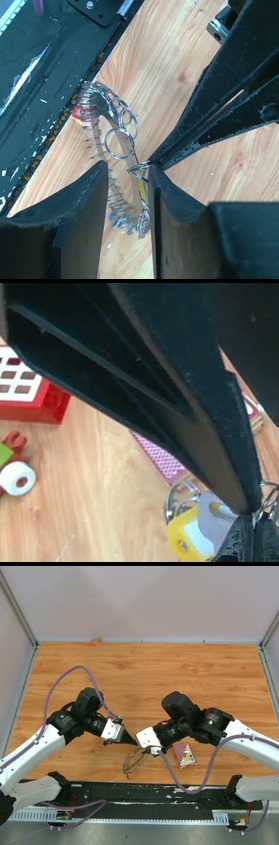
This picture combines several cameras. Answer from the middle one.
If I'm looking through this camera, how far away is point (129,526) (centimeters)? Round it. 39 centimeters.
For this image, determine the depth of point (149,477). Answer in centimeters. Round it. 41 centimeters.
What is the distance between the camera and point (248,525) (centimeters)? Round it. 13 centimeters.
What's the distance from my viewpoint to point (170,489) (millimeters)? 385 millimeters.
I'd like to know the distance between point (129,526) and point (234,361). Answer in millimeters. 268 millimeters.
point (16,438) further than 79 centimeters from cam No.
